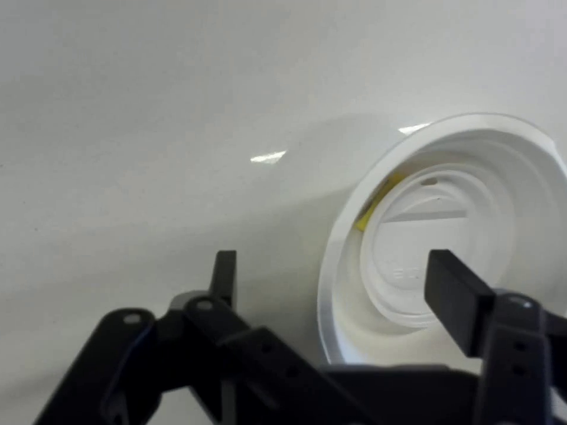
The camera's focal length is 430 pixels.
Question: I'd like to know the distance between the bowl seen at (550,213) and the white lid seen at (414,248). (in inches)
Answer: It's about 2.8 in.

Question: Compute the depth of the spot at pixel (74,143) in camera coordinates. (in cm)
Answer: Around 19.1 cm.

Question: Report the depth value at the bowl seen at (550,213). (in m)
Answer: 0.238 m, roughly.

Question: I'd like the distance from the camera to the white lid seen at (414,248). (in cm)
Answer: Depth: 26.0 cm.

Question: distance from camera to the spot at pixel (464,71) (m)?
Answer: 0.253 m from the camera.

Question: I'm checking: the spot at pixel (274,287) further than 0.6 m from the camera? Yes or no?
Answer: No

